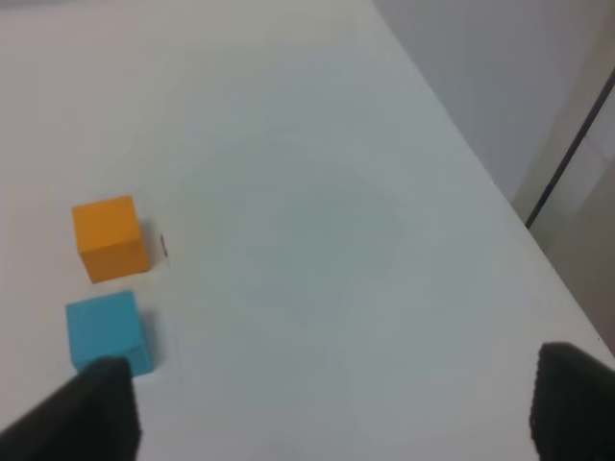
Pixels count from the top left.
1. What lateral correction lines the TCP up with the orange cube at (x=108, y=230)? Measure in centimetres. Use signs: + is right.
-13.6
2. Distance of the sky-blue cube at (x=106, y=328) from the gripper fingertips? Measure in centimetres.
25.9
3. How far is the orange cube at (x=108, y=230) beyond where the jaws currently end, along the gripper axis? Measure in centimetres.
26.3
